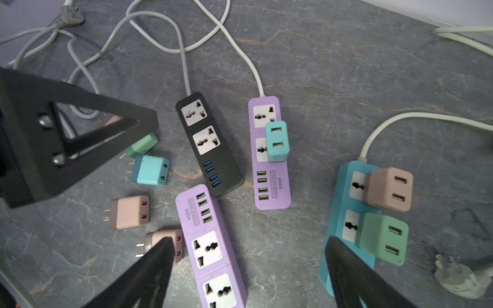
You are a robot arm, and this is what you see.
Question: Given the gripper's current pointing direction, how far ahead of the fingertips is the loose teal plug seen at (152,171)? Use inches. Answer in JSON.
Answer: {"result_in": 6.3}

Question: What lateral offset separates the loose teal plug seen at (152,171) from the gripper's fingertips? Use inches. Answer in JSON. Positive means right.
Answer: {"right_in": -5.7}

